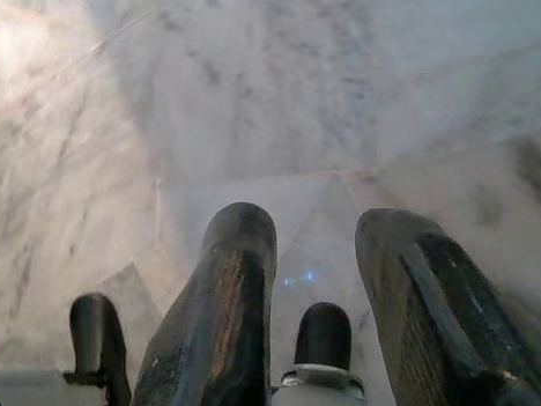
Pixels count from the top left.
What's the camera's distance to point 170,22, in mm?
696
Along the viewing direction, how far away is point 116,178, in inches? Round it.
27
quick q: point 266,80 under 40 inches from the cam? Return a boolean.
true
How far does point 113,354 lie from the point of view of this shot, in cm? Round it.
65
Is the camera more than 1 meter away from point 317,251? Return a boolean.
false
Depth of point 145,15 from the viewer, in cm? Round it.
70
